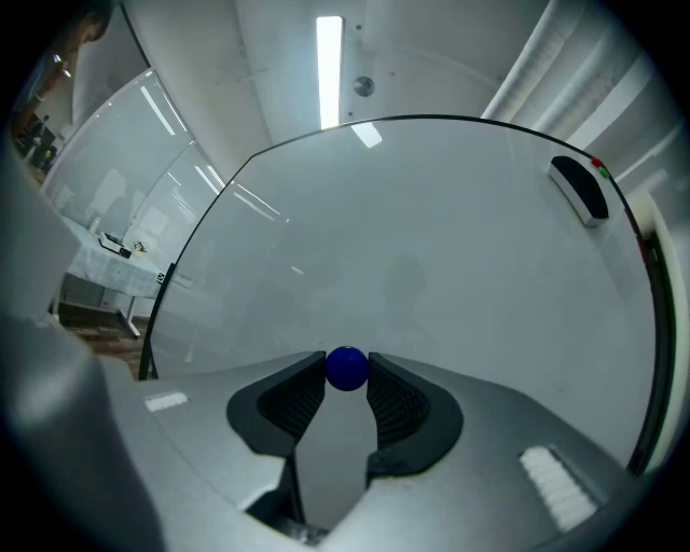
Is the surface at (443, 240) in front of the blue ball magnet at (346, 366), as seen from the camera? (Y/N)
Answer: N
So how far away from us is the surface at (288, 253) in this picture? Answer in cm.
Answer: 22.7 centimeters
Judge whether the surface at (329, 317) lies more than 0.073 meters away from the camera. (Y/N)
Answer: Y
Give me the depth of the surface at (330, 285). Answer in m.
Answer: 0.183 meters
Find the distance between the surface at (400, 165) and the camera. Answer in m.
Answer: 0.223 meters
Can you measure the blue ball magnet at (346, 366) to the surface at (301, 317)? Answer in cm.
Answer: 9.9 centimeters
